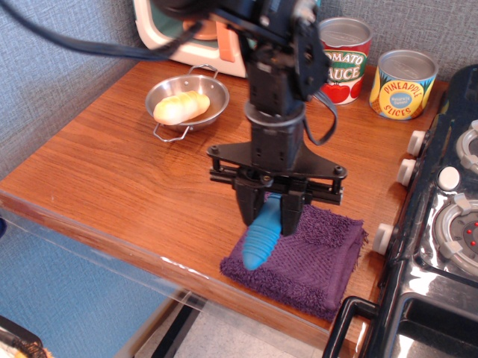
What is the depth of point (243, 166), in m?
0.34
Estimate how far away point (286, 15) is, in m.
0.24
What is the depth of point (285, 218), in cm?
34.2
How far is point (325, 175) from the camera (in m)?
0.31
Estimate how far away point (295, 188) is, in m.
0.32
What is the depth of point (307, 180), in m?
0.32
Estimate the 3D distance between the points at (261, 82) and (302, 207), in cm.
10.1
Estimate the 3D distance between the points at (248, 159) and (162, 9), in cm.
15.1
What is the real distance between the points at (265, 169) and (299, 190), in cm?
2.9
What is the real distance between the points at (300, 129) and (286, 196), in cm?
5.0
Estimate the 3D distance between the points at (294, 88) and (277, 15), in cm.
5.8
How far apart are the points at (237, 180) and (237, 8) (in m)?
0.14
